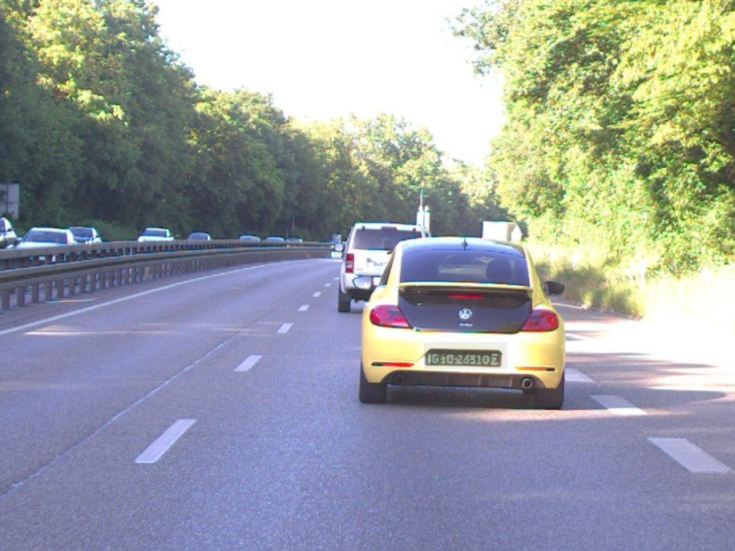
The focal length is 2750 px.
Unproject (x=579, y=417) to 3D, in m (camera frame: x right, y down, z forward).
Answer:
(1.73, 1.15, 22.34)

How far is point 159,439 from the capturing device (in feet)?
61.9

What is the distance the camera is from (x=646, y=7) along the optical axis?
55.6 meters

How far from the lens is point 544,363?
880 inches

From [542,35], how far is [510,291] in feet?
132

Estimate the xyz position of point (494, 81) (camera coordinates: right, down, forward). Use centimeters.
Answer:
(350, -532, 7550)

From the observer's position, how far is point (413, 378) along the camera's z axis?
22545 mm

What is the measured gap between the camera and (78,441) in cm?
1874

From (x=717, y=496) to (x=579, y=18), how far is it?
46.3 m

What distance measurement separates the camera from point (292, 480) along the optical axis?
644 inches

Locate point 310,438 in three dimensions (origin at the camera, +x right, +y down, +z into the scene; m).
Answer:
(-0.40, 1.14, 19.35)

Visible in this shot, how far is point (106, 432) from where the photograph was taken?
1960cm

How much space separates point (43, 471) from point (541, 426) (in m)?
5.92

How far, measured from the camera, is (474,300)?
2255 cm

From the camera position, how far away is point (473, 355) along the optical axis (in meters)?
22.4

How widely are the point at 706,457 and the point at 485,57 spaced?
188 feet
